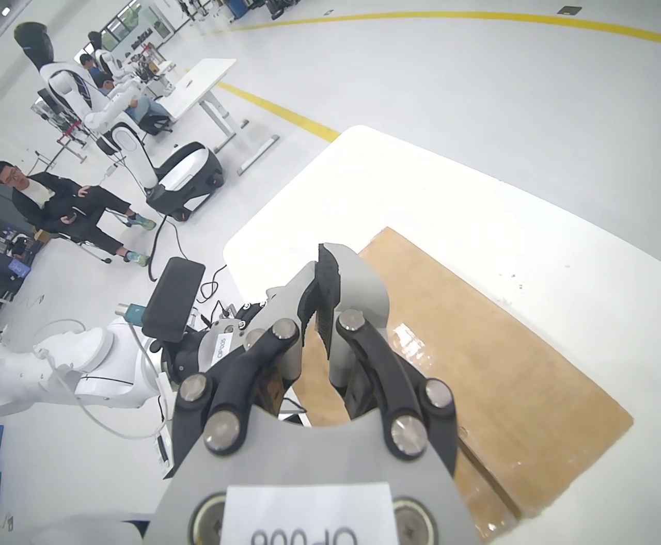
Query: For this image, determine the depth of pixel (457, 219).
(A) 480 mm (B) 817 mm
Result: (A) 480 mm
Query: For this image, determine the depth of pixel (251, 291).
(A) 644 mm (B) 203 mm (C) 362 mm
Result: (A) 644 mm
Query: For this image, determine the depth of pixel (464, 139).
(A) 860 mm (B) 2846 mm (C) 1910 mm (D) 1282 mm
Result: (D) 1282 mm
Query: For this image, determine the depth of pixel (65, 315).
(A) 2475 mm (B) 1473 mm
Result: (A) 2475 mm
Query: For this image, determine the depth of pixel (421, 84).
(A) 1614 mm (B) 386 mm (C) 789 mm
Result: (A) 1614 mm
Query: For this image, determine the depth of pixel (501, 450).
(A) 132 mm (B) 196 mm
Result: (B) 196 mm
